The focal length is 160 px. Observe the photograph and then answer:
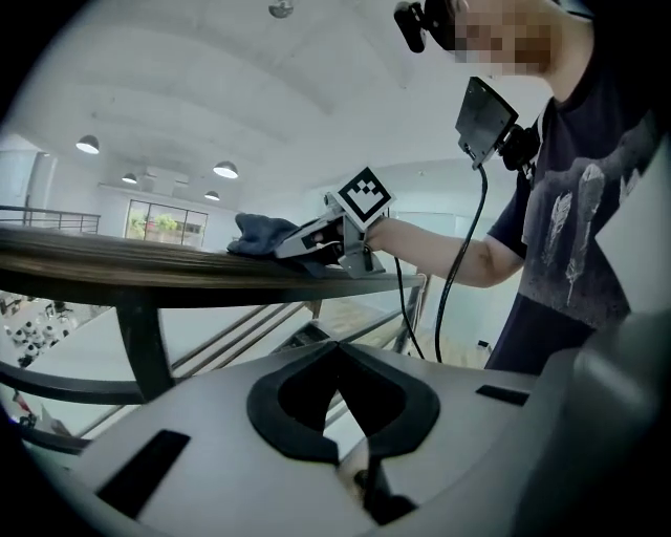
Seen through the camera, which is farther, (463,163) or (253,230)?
(463,163)

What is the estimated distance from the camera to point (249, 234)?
0.206 metres

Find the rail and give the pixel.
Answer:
[157,273]

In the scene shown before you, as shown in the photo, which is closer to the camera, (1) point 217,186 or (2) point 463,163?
(2) point 463,163

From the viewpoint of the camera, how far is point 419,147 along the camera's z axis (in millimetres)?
1278

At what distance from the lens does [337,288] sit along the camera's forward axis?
13.31 inches

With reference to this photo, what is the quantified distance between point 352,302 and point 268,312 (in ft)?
7.847

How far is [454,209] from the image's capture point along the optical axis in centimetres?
257.9

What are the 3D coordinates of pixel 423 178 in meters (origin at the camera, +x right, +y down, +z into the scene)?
(1.905, -1.944, 2.971)

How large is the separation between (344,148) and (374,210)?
2.386m

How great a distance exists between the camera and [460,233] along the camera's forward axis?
251.2 cm

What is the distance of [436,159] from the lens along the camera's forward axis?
1.204 metres

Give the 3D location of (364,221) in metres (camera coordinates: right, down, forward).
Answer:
(0.035, -0.057, 0.195)

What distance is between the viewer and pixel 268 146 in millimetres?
3104

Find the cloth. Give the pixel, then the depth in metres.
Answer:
(263, 232), 0.208 metres

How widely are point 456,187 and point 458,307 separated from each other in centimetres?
236.2

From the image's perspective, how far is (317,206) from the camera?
3288 millimetres

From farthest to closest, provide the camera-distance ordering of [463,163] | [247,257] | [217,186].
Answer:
[217,186]
[463,163]
[247,257]

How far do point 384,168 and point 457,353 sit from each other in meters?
2.727
